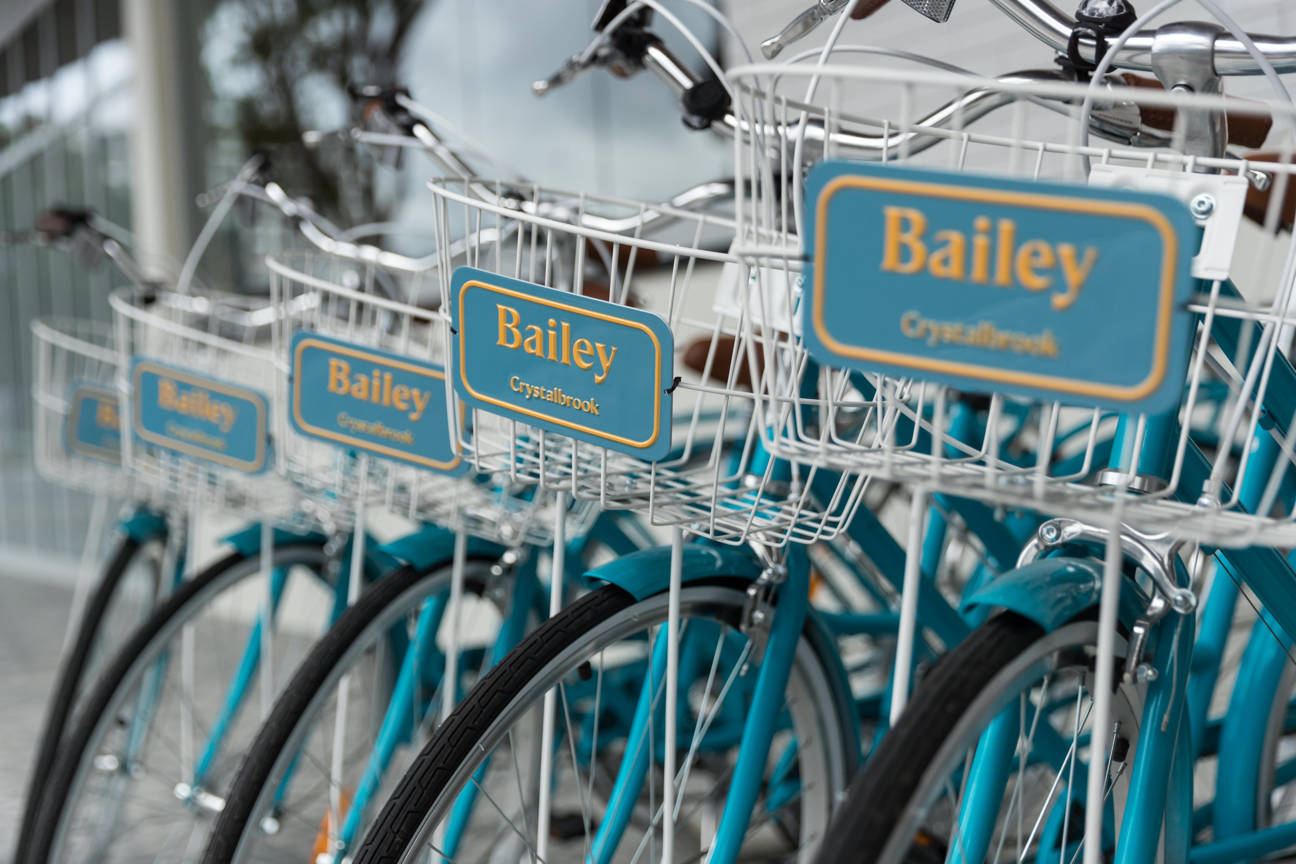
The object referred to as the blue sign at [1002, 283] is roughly 208 mm long.
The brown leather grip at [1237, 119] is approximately 33 mm in width.
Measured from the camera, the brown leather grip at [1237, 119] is 1232 mm away.
